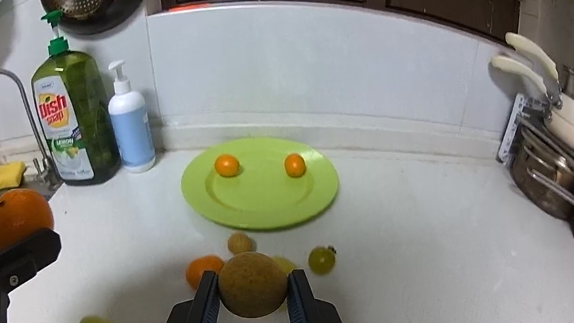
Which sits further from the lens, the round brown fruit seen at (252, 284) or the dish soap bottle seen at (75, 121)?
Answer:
dish soap bottle
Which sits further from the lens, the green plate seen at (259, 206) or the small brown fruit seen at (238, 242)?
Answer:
green plate
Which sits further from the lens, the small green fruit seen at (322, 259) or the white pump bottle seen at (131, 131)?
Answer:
white pump bottle
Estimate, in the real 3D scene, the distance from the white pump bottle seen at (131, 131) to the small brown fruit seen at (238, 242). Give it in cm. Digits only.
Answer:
25.2
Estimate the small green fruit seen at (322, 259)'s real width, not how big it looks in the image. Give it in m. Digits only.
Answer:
0.030
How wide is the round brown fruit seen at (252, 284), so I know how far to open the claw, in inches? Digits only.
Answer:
1.0
